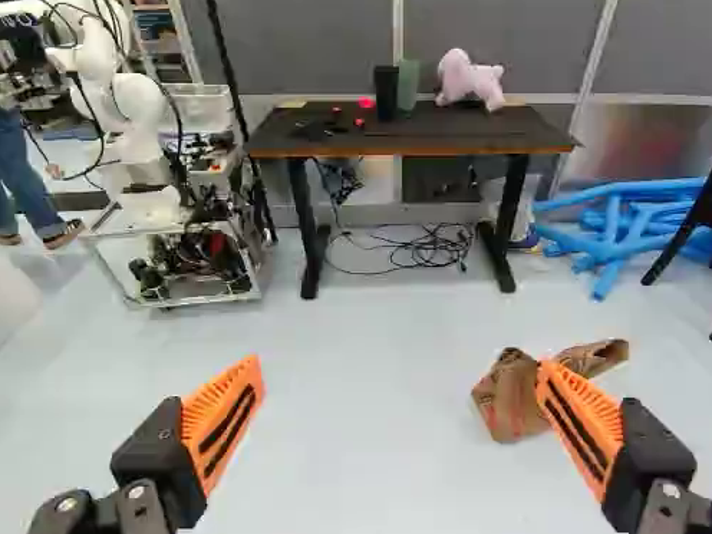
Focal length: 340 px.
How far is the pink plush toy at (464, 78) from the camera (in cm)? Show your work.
Physical span ≈ 24.6 cm
Endpoints: (437, 75), (500, 82)
Span in pixels = √((500 − 437)² + (82 − 75)²) = 63 px
Distance from the camera = focal length × physical span / span in pixels = 340 × 24.6 / 63 = 132.8 cm
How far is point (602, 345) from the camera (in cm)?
94.0
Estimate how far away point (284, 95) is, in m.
1.445
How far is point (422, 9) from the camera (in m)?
1.265
